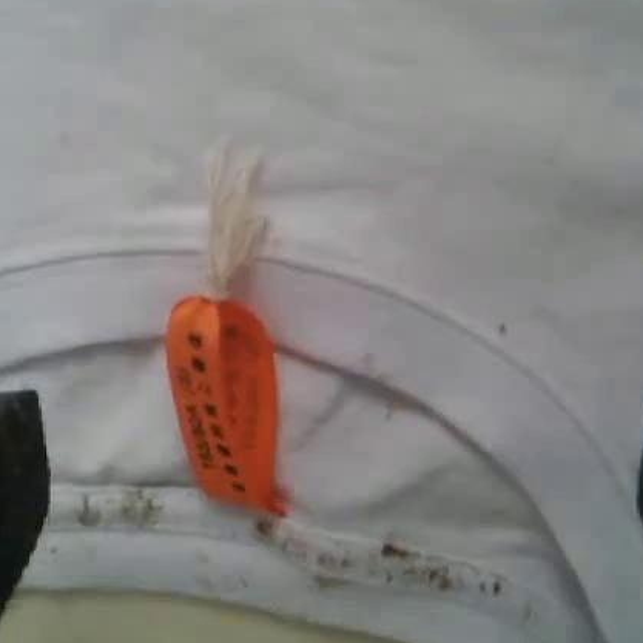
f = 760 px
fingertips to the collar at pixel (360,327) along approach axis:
1.4 in
